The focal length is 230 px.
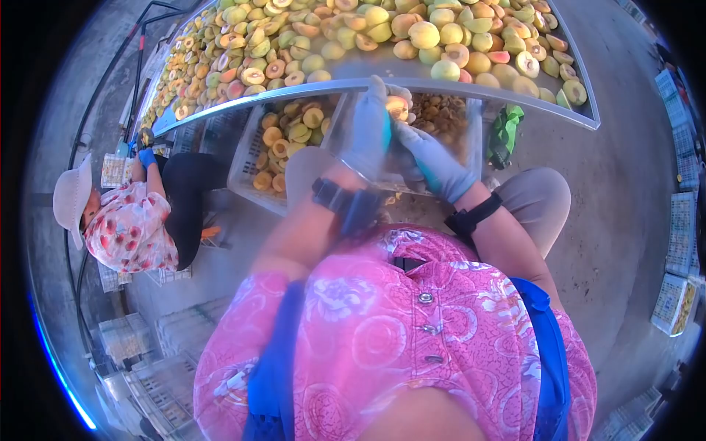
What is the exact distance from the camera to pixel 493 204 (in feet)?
0.978

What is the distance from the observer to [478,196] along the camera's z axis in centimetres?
29.9

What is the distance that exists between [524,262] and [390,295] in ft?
0.677

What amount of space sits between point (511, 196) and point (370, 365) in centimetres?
33.4

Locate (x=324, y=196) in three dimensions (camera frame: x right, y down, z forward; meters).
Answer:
(-0.065, -0.038, 0.300)

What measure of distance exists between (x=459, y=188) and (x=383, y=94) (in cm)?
17.3

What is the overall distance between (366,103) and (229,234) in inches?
43.61

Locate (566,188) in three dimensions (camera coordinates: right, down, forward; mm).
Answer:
(344, -64, 284)

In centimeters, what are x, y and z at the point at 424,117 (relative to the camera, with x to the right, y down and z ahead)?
(17.1, -35.0, 66.0)

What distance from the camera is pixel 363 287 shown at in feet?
0.668

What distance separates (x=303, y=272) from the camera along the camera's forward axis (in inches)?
11.35

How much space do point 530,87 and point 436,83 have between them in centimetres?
21.0

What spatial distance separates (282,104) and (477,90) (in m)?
0.688

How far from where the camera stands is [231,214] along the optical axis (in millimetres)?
1027

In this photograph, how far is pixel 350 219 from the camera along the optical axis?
1.012ft

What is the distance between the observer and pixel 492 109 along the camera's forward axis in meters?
0.424

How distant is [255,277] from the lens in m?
0.230

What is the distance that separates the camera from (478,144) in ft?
1.607
